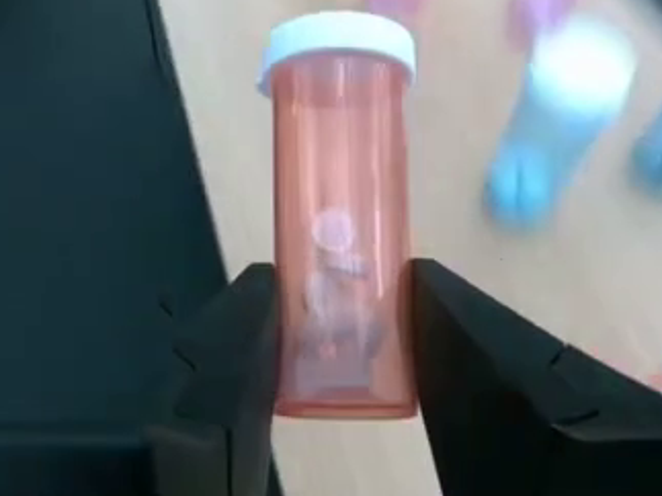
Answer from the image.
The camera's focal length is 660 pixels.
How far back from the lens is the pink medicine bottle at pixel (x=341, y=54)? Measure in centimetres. 10.2cm
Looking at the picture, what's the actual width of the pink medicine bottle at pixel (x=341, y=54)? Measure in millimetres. 20mm
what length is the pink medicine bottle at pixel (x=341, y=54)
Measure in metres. 0.059m
